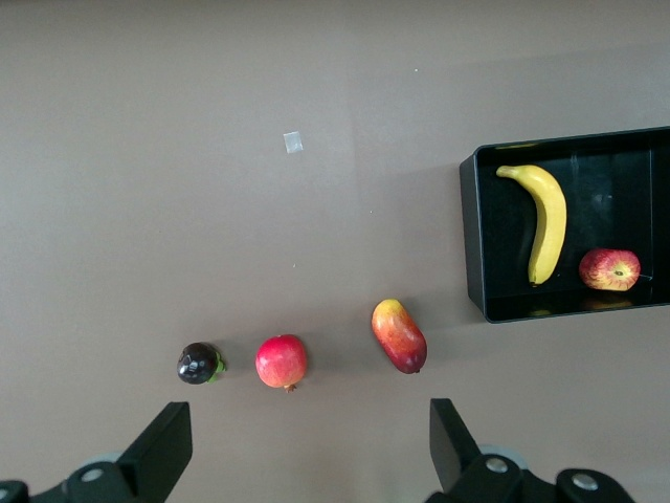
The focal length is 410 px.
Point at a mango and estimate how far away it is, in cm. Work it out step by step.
Location: (399, 335)
Edges: (378, 304), (420, 368)
Size in pixels = √((420 − 378)² + (368 − 304)²) = 77 px
Real size ≈ 11.8 cm
Depth = focal length × real size ÷ size in pixels = 410 × 11.8 ÷ 77 = 62.8 cm
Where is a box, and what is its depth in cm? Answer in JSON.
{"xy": [474, 242], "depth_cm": 57.7}
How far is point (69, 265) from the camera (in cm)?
64.5
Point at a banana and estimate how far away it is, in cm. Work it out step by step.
Location: (544, 218)
Edges: (524, 164), (555, 267)
Size in pixels = √((555 − 524)² + (267 − 164)²) = 108 px
Real size ≈ 16.3 cm
Depth = focal length × real size ÷ size in pixels = 410 × 16.3 ÷ 108 = 61.9 cm
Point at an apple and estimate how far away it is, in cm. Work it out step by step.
Location: (608, 268)
Edges: (608, 290), (610, 249)
Size in pixels = √((610 − 608)² + (290 − 249)²) = 41 px
Real size ≈ 6.0 cm
Depth = focal length × real size ÷ size in pixels = 410 × 6.0 ÷ 41 = 60.0 cm
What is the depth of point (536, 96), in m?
0.618
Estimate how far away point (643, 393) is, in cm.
67.3
